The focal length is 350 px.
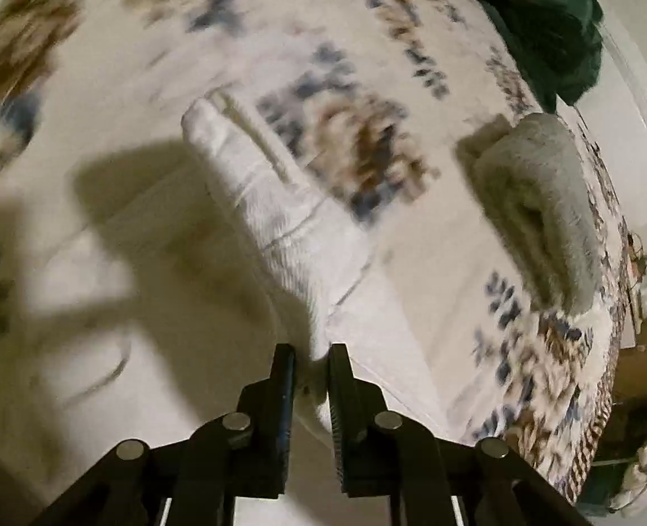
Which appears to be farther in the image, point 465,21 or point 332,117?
point 465,21

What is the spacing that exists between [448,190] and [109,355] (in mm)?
405

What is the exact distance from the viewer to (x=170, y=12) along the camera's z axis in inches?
10.90

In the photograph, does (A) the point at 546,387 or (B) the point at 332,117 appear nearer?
(B) the point at 332,117

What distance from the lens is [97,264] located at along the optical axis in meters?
0.22

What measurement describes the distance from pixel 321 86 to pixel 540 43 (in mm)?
862

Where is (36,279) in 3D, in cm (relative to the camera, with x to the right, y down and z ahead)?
(-22.1, 1.3, 19.8)

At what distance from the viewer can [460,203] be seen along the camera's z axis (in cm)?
41.4

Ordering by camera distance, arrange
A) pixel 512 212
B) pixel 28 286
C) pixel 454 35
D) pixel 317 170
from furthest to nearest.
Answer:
pixel 454 35 → pixel 512 212 → pixel 317 170 → pixel 28 286

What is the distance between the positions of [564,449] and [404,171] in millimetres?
619

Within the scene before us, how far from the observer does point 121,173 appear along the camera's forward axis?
0.787 feet

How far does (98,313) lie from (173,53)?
255 mm

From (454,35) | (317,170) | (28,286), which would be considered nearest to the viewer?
(28,286)

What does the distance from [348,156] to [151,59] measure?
22.7cm

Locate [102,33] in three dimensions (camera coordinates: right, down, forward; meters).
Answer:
(-0.222, -0.237, 0.238)

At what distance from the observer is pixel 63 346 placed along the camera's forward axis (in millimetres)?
197

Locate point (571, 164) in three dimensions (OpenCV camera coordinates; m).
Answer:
(0.399, -0.156, 0.431)

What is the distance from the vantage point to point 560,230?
1.244ft

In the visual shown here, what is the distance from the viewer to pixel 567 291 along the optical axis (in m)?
0.42

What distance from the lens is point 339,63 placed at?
1.201 ft

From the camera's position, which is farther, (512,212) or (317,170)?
(512,212)

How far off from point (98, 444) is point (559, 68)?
1.25m

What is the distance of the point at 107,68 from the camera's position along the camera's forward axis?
241mm
